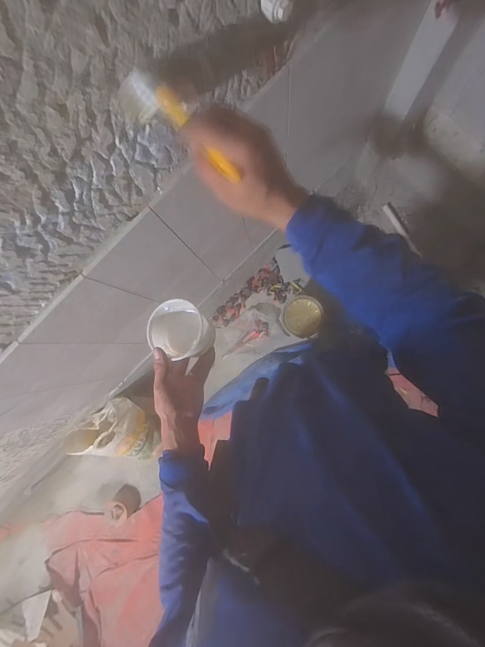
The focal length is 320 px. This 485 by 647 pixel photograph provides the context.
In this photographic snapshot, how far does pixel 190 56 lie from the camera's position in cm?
37.1

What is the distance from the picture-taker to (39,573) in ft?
4.77

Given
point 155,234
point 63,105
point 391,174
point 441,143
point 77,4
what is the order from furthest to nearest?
point 391,174, point 441,143, point 155,234, point 63,105, point 77,4

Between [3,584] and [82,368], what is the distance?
1.47 m

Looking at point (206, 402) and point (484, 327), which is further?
point (206, 402)

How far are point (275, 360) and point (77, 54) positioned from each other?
3.793 feet

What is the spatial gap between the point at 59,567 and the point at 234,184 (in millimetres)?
1881

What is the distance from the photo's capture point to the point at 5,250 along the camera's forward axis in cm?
38.9

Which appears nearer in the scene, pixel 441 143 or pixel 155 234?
pixel 155 234

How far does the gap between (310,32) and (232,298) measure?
1060mm

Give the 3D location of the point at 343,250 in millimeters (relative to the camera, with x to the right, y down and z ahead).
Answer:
(109, -79, 344)

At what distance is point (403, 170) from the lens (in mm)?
1322

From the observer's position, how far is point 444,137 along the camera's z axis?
1102mm

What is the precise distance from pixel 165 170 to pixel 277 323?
3.251 feet

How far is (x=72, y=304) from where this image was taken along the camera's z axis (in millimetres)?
543

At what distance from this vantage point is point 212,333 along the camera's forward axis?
21.54 inches

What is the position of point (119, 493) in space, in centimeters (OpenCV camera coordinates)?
(-55.0, 76.1, 143.1)

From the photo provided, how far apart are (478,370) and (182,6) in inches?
17.84

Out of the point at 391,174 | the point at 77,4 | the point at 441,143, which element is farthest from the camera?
the point at 391,174

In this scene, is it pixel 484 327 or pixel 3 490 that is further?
pixel 3 490

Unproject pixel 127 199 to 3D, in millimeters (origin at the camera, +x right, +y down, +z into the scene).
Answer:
(-172, -185, 480)

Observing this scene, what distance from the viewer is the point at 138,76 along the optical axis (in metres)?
0.33

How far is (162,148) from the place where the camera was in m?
0.45
